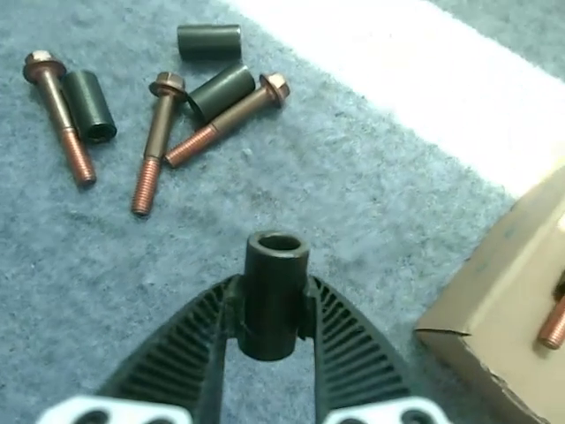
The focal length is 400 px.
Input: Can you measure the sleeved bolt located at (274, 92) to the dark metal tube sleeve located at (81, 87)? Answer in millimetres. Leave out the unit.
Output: 98
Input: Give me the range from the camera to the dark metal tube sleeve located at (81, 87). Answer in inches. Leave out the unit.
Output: 8.0
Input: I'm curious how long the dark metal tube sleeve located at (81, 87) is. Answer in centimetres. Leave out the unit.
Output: 3.7
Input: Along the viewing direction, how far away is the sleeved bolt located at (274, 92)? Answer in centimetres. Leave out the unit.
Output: 21.2
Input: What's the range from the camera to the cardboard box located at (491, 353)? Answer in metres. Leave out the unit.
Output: 0.196
